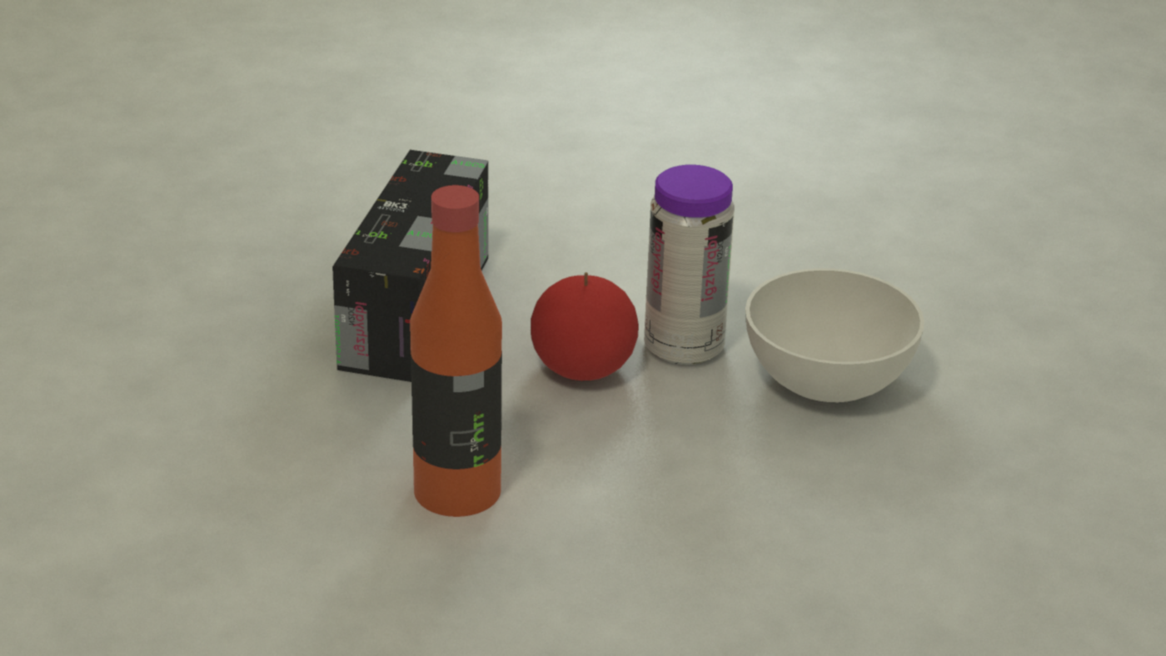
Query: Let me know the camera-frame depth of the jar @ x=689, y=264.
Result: About 1.55 m.
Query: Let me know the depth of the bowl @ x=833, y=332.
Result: About 1.62 m.
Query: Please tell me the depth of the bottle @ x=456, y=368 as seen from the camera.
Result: About 1.38 m.
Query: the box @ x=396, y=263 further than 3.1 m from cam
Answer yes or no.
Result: No.
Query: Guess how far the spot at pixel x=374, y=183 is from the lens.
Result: About 1.83 m.
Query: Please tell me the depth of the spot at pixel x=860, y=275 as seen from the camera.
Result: About 1.61 m.
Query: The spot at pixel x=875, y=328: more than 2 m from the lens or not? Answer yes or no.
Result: No.
